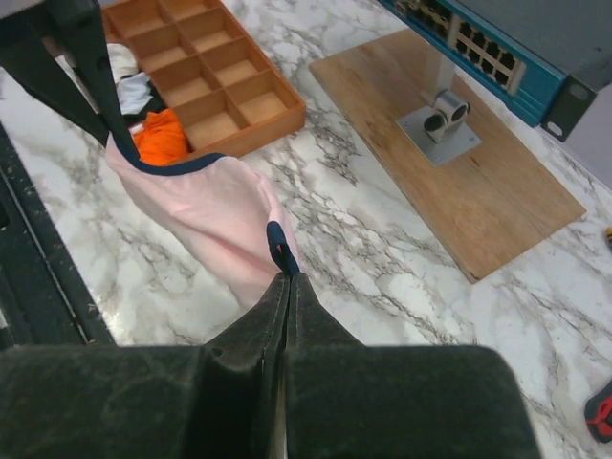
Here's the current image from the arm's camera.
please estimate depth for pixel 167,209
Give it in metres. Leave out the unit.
0.194

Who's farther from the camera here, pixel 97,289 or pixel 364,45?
pixel 364,45

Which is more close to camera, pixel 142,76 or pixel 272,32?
pixel 142,76

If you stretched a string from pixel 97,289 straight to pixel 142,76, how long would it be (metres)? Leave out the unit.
0.317

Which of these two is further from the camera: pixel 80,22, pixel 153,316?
pixel 153,316

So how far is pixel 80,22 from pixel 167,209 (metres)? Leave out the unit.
0.103

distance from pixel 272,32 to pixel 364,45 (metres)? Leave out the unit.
0.170

